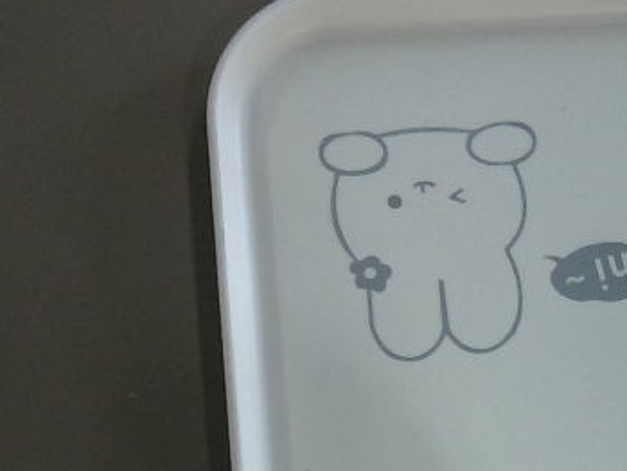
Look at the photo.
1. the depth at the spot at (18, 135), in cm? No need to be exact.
Around 22 centimeters
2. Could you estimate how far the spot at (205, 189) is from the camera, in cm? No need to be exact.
Around 23 centimeters
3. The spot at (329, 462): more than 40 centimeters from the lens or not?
No
